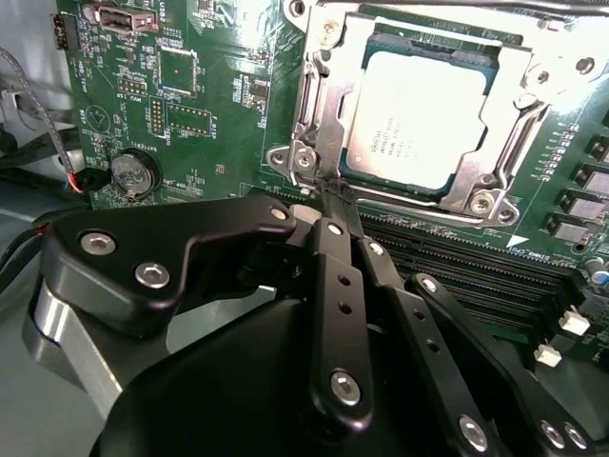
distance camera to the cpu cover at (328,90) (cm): 13.3
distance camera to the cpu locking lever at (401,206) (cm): 15.3
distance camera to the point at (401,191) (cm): 14.8
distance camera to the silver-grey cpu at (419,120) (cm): 12.9
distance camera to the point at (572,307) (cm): 14.6
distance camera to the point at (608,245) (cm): 14.5
